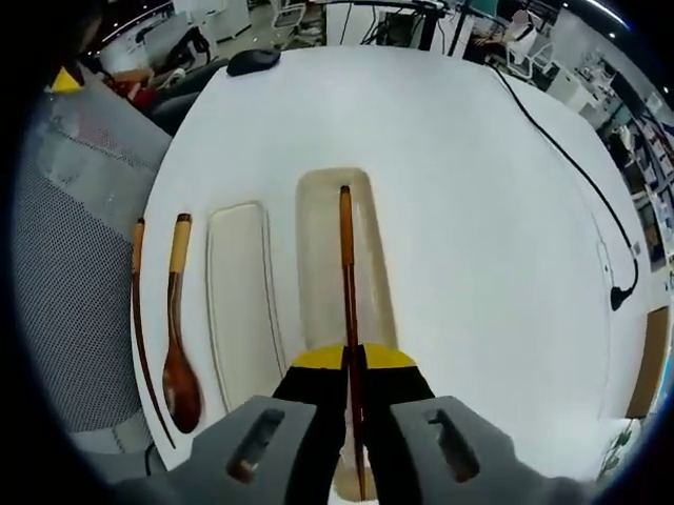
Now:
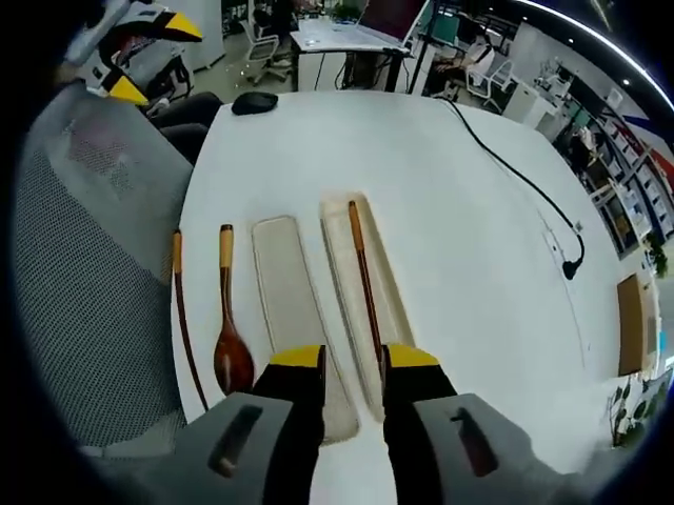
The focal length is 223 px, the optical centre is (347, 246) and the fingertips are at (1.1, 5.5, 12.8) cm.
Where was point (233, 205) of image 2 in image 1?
[204, 188]
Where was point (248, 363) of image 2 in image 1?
[195, 394]
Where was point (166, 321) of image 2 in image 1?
[127, 330]
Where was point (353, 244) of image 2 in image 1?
[339, 246]
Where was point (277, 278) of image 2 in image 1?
[230, 288]
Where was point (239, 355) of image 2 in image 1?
[186, 385]
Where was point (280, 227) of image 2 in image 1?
[243, 218]
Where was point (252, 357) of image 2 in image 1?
[200, 386]
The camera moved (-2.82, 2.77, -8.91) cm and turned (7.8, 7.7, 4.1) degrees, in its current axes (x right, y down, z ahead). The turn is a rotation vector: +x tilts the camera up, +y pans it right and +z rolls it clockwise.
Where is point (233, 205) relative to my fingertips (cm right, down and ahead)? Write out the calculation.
Match in image 1: (204, 188)
Lens distortion: too large to triangulate
Depth ~ 24.9 cm
Right of the camera ~ -14.3 cm
Down from the camera ~ -5.1 cm
From the fingertips = (right, down, depth) - fingertips = (-14.3, -5.1, 24.9) - (1.1, 5.5, 12.8) = (-15.4, -10.6, 12.1) cm
Would the fingertips close on that exact spot? no
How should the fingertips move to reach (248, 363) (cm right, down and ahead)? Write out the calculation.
Match in image 1: (195, 394)
Lens distortion: too large to triangulate
Depth ~ 16.1 cm
Right of the camera ~ -8.7 cm
Down from the camera ~ 10.2 cm
From the fingertips = (right, down, depth) - fingertips = (-8.7, 10.2, 16.1) - (1.1, 5.5, 12.8) = (-9.8, 4.7, 3.3) cm
Would the fingertips close on that exact spot? no
